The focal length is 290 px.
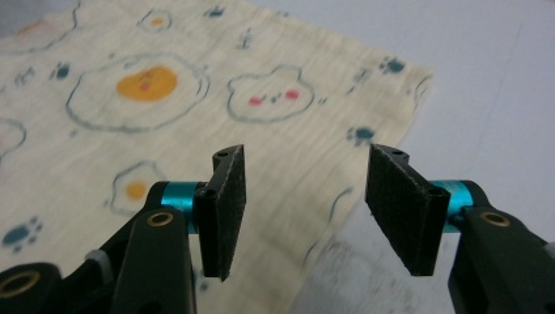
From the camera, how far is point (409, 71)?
195 mm

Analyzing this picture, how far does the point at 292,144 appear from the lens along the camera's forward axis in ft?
0.533

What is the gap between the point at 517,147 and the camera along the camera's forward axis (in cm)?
15.9

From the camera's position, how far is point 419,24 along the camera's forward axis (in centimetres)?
22.4

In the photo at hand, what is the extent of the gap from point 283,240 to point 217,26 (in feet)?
0.585

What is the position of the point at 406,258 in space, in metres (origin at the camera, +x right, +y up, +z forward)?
(0.035, -0.028, 0.078)

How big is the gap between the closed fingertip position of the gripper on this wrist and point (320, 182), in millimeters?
39

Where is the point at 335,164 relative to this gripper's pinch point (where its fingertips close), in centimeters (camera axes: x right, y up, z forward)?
(2.3, 0.2, 4.2)

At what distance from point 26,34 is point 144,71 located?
4.59 inches

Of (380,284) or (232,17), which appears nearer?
(380,284)

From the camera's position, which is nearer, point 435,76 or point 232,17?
point 435,76

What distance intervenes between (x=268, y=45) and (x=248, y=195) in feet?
0.407

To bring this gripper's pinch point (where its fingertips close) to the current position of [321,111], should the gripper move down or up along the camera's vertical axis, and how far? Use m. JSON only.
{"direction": "up", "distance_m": 0.034}

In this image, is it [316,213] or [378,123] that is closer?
[316,213]

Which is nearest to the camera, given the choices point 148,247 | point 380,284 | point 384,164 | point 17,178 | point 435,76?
point 148,247

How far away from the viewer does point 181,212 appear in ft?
0.231

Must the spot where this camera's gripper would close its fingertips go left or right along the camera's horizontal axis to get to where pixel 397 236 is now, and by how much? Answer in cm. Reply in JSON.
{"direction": "right", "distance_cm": 2.6}

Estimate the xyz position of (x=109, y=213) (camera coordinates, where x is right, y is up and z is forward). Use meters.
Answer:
(-0.084, -0.029, 0.141)

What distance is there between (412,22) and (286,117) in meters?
0.142

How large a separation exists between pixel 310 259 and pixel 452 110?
128mm

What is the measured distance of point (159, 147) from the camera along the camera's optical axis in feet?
0.534

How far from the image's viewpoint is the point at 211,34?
0.726 feet

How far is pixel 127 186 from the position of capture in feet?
0.489

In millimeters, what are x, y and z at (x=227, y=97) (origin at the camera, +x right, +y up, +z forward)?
(-32, 38, 184)

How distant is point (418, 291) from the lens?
0.119m

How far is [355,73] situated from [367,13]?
76mm

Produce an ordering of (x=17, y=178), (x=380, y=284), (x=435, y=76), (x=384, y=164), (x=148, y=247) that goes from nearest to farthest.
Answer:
(x=148, y=247) < (x=384, y=164) < (x=380, y=284) < (x=17, y=178) < (x=435, y=76)
